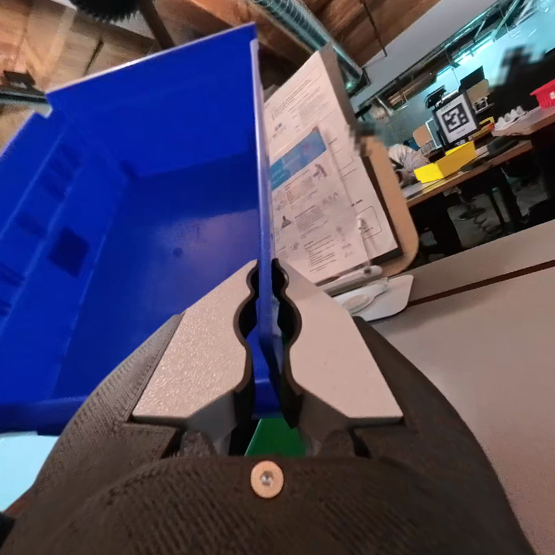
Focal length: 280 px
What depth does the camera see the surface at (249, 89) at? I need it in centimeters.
~27.4 cm

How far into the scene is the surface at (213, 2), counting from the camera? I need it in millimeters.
~2484 mm

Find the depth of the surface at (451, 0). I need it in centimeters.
~528.6 cm

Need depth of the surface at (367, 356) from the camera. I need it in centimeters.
~7.9 cm

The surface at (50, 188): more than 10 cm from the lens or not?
yes

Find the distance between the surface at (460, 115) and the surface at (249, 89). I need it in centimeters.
~251.8 cm

